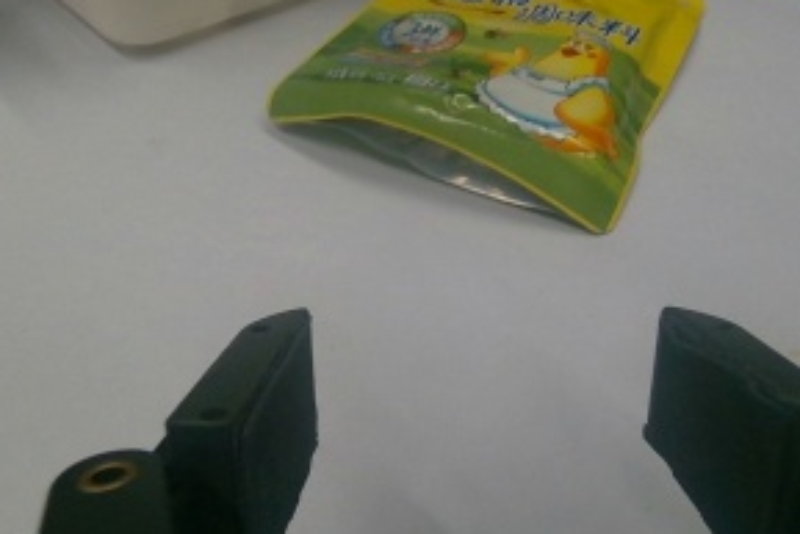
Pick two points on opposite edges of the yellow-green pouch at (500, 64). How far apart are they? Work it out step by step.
True size ≈ 14.1 cm
Opposite edges: (360, 17), (651, 116)
Size in pixels = √((651 − 360)² + (116 − 17)²) = 307 px
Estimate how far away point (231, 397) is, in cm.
7.4
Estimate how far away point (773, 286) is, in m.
0.197
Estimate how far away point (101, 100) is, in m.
0.262
